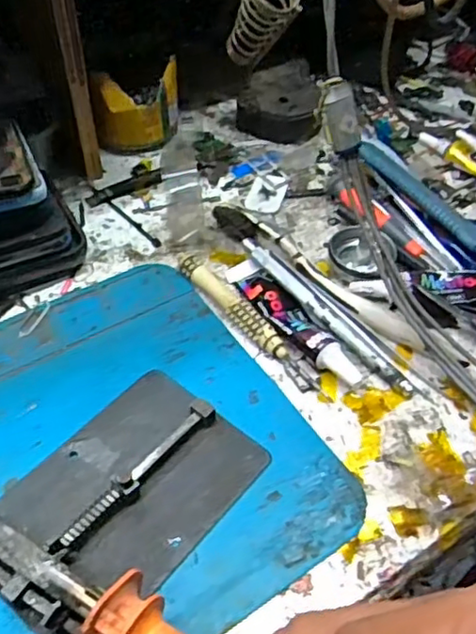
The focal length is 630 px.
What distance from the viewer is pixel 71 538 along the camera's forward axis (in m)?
0.26

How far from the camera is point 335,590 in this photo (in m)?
0.26

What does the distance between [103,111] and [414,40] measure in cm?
32.6

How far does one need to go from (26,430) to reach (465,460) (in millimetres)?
213

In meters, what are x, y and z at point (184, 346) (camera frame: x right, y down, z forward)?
(-0.029, 0.016, 0.344)

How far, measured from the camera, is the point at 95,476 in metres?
0.29

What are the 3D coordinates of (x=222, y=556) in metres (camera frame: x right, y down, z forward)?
(-0.006, 0.103, 0.269)

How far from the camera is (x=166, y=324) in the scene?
0.35m

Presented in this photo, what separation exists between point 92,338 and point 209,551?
0.14 metres

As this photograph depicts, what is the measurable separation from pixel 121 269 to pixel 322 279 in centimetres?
12.1

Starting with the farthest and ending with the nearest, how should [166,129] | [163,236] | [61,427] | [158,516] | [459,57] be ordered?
1. [459,57]
2. [166,129]
3. [163,236]
4. [61,427]
5. [158,516]

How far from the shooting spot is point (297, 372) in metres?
0.33

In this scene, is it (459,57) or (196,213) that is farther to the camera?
(459,57)

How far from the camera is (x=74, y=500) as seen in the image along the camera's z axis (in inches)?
11.09

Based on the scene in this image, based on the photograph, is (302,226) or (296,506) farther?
(302,226)

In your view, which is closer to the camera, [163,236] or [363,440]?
[363,440]

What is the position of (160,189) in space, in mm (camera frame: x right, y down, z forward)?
(-52, -87, 431)

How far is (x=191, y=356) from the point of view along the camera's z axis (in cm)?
34.0

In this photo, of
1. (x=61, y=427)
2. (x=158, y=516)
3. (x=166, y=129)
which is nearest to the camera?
(x=158, y=516)

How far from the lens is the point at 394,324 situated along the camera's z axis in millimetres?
347

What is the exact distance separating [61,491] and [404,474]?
0.16 meters

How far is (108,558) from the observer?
0.26 meters

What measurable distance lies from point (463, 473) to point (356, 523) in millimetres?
60
